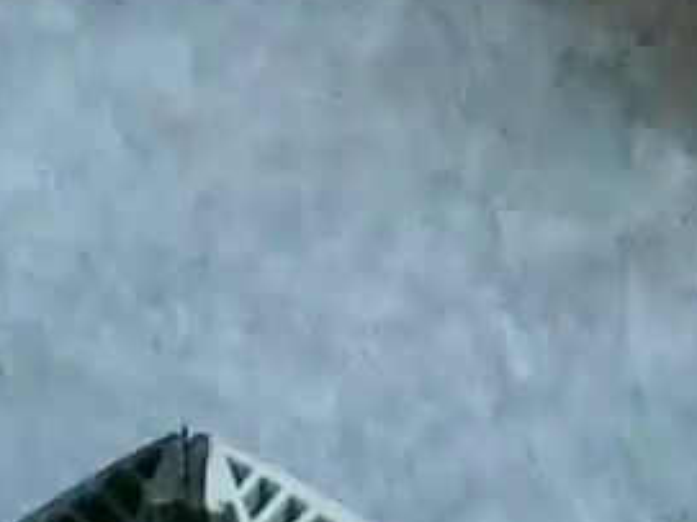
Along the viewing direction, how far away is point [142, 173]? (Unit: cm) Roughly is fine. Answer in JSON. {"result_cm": 19}
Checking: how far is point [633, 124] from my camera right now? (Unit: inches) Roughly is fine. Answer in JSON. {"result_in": 7}
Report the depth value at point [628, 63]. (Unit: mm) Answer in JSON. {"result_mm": 190}
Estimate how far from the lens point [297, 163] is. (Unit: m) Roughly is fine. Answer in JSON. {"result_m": 0.19}
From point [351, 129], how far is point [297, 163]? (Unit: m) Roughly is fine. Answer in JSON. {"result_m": 0.01}
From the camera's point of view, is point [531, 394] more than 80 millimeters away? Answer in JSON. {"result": true}
